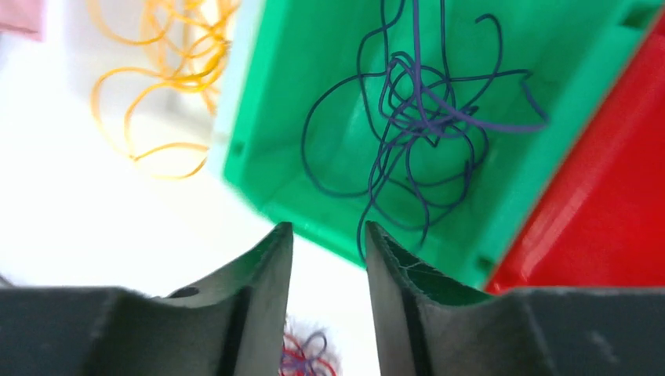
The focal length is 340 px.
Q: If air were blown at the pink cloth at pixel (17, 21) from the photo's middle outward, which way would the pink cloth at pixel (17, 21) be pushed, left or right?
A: Left
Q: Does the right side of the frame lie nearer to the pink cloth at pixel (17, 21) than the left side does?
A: No
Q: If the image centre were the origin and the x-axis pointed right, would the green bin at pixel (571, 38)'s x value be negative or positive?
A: Positive
